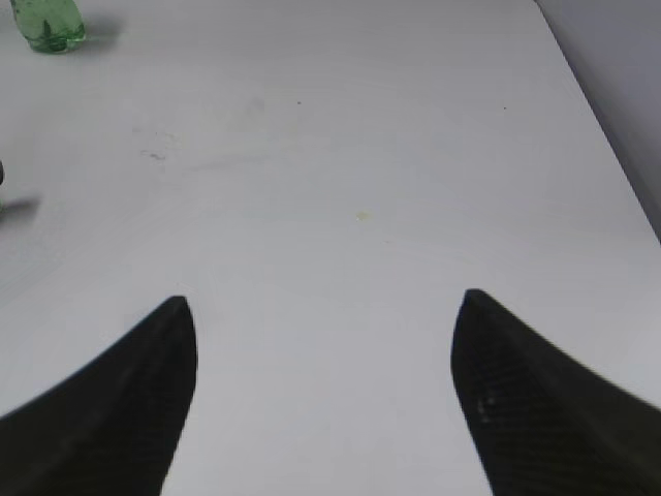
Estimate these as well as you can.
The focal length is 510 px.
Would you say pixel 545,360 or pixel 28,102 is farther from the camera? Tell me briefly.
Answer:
It would be pixel 28,102.
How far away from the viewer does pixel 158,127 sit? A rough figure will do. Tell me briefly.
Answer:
It's 45 centimeters away.
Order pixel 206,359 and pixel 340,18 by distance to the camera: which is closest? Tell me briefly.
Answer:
Pixel 206,359, it seems.
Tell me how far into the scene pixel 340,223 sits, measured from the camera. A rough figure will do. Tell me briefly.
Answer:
It's about 39 centimeters away.
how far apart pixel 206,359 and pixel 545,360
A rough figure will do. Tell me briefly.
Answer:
27 centimeters or so.
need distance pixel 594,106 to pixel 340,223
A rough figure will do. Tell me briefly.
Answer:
~33 centimeters
